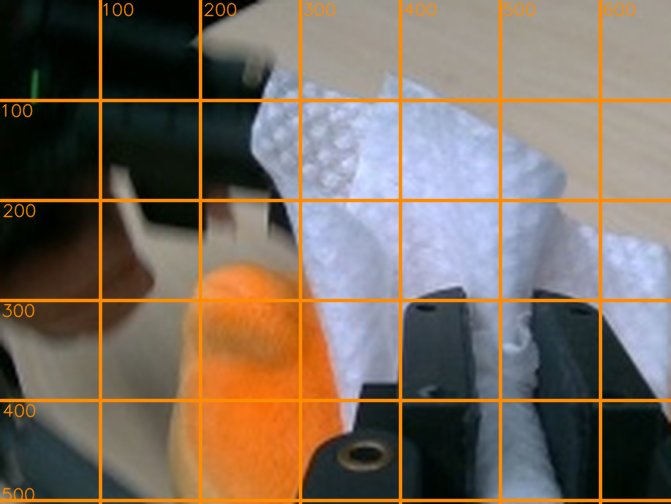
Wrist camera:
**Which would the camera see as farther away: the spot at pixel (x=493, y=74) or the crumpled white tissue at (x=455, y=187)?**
My answer is the spot at pixel (x=493, y=74).

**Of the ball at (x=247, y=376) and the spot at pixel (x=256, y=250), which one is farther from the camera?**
The spot at pixel (x=256, y=250), it's more distant.

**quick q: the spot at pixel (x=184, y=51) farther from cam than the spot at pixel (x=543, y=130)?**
no

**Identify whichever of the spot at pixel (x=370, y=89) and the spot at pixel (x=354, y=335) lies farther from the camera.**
The more distant is the spot at pixel (x=370, y=89).

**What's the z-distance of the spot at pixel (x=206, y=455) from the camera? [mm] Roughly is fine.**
It's 118 millimetres away.

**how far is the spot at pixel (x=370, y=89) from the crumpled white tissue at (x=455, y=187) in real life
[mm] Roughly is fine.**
Roughly 296 millimetres in a straight line.

